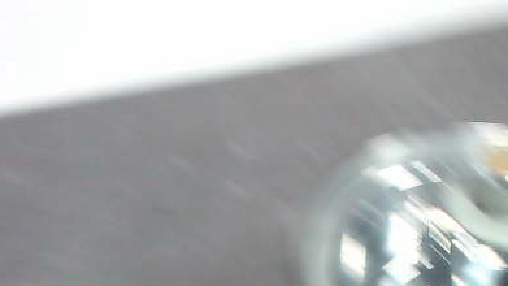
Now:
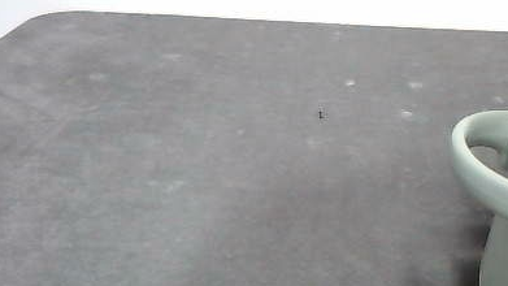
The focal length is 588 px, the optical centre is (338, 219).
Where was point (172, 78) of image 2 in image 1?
[23, 203]
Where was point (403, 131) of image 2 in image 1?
[240, 214]
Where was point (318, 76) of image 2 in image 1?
[158, 163]
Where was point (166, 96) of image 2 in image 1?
[24, 228]
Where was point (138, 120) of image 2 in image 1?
[5, 265]
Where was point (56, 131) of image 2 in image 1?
out of view
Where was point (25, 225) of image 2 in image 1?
out of view
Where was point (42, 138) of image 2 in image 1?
out of view
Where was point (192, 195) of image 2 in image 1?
out of view
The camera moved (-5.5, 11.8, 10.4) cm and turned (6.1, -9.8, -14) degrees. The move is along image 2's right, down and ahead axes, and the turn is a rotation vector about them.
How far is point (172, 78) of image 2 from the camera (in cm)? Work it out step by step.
In image 1: (23, 203)
Lens distortion: small
With the camera's turn undone = (23, 203) rotated by (-6.1, 9.8, 14) degrees = (147, 206)
Shift in y = 206 − 78 = 128 px
Pixels from centre = 206 − 219 = -13 px
Depth = (focal length × move down − pixels from centre × move ahead) ÷ shift = (588 × 11.8 − (-13) × 10.4) ÷ 128 = (6938.4 − (-135.2)) ÷ 128 = 7073.6 ÷ 128 = 55.3 cm
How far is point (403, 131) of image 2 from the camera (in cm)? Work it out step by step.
In image 1: (240, 214)
Lens distortion: small
With the camera's turn undone = (240, 214) rotated by (-6.1, 9.8, 14) degrees = (337, 265)
Shift in y = 265 − 131 = 134 px
Pixels from centre = 265 − 219 = 46 px
Depth = (focal length × move down − pixels from centre × move ahead) ÷ shift = (588 × 11.8 − 46 × 10.4) ÷ 134 = (6938.4 − 478.4) ÷ 134 = 6460 ÷ 134 = 48.2 cm
